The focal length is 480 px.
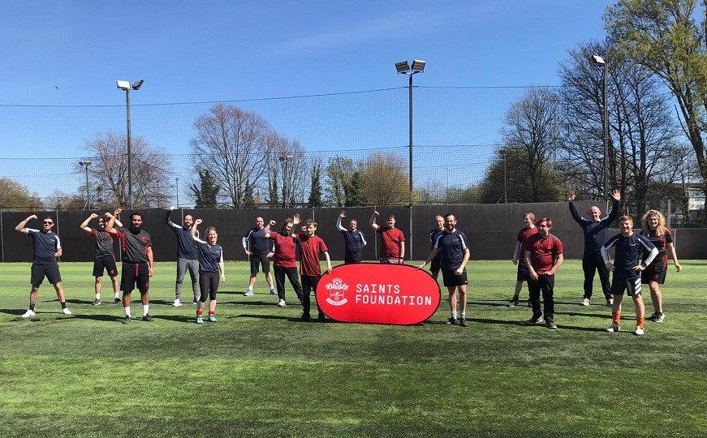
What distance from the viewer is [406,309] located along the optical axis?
8070mm

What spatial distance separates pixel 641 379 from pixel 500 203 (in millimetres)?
18242

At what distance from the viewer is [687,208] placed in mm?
30203

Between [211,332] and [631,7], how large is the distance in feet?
111

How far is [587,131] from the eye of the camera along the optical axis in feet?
115

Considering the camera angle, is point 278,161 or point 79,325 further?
point 278,161

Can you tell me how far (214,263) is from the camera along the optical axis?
8383 millimetres

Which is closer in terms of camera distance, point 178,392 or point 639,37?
point 178,392

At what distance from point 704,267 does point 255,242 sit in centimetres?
1644

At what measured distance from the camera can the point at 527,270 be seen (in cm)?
924

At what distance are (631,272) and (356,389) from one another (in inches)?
188

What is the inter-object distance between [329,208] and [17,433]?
1897 centimetres

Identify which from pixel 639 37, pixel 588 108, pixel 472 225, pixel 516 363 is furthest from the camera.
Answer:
pixel 588 108

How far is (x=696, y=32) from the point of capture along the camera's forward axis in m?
28.7

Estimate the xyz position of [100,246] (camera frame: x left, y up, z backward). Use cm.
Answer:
(569, -61, -1082)

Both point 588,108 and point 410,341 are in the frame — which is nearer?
point 410,341

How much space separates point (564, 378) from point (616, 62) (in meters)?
32.5

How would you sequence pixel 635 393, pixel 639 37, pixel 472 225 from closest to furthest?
pixel 635 393 → pixel 472 225 → pixel 639 37

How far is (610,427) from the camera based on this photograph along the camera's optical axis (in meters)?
4.04

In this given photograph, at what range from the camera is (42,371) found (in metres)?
5.82

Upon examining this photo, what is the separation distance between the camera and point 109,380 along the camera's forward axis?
5.43 m

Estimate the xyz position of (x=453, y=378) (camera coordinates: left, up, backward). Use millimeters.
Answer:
(-1100, -1757, -5309)

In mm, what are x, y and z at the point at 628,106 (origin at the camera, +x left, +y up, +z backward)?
(-19965, 8157, -34969)
